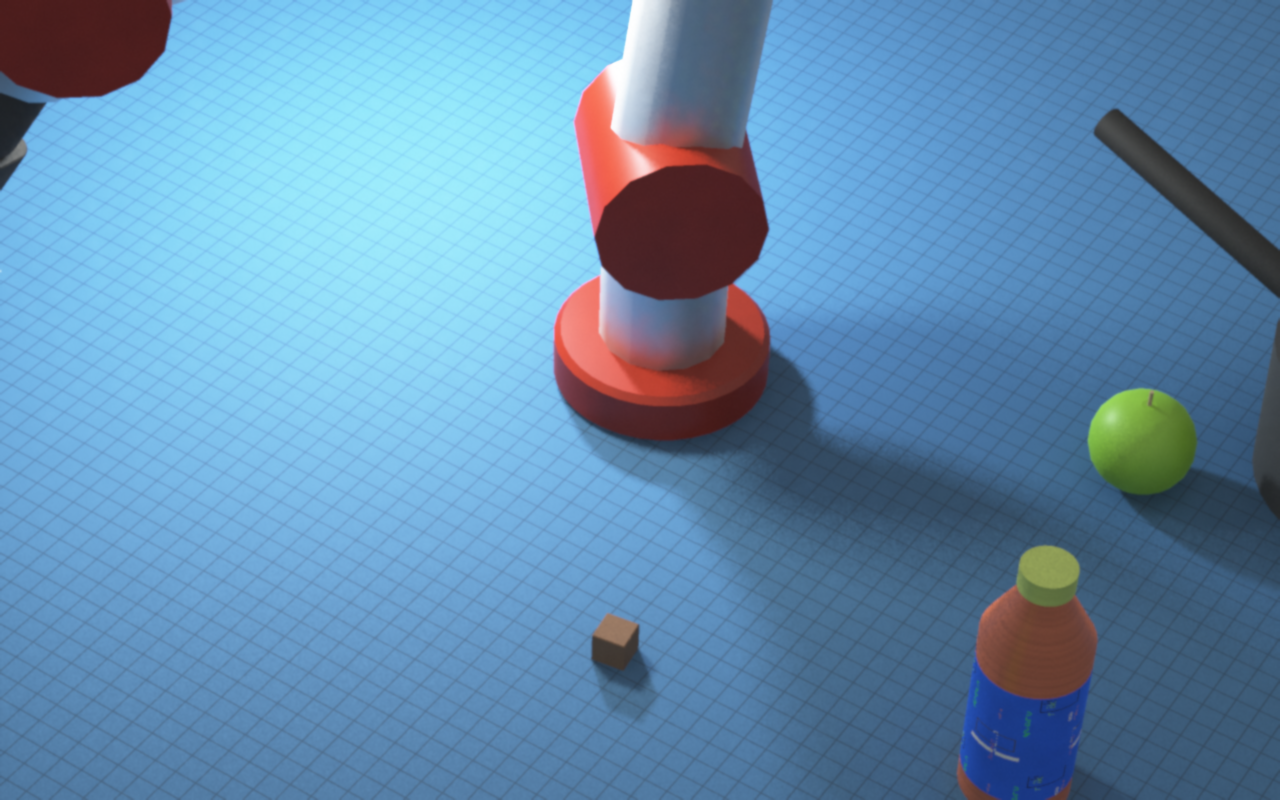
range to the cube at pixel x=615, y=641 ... 1.7 m.
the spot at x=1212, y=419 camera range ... 1.9 m.
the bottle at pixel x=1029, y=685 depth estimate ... 1.6 m.
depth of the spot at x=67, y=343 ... 1.9 m.
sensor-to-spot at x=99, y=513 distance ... 1.8 m.
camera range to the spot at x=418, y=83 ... 2.1 m.
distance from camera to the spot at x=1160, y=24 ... 2.2 m.
